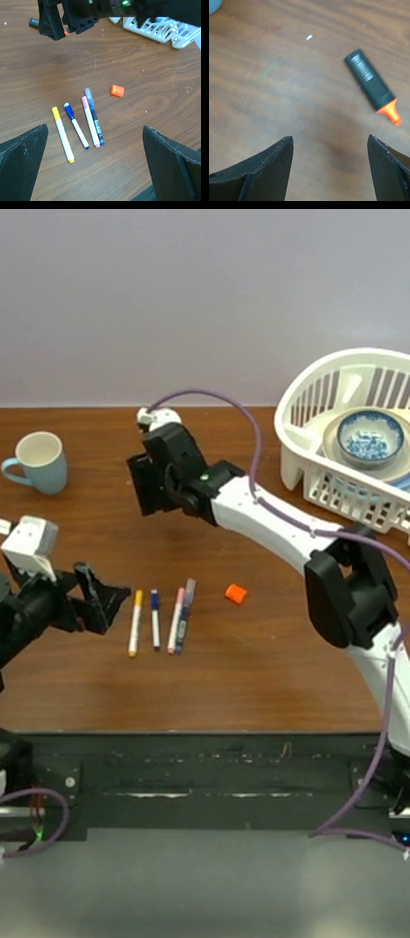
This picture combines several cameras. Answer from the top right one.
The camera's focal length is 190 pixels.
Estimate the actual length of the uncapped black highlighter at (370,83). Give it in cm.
10.1 cm
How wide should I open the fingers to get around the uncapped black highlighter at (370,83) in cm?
2.5 cm
